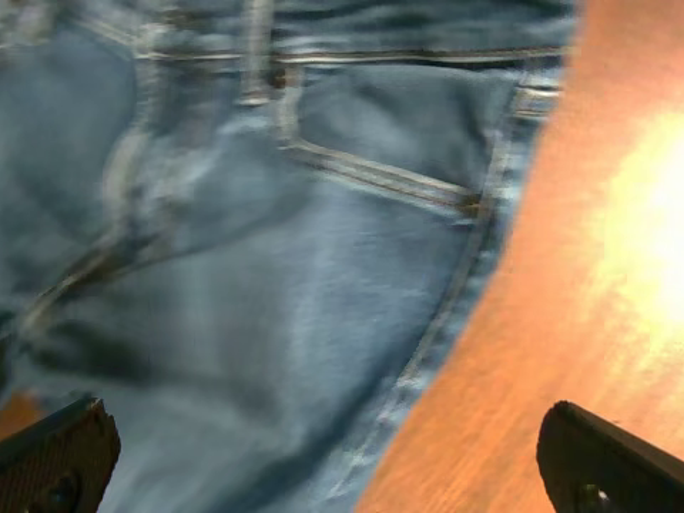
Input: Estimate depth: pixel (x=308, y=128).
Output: 9.2 inches
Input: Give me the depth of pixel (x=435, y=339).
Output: 8.8 inches
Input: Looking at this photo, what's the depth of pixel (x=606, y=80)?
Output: 8.7 inches
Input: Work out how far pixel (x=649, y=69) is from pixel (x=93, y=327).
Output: 12.4 inches
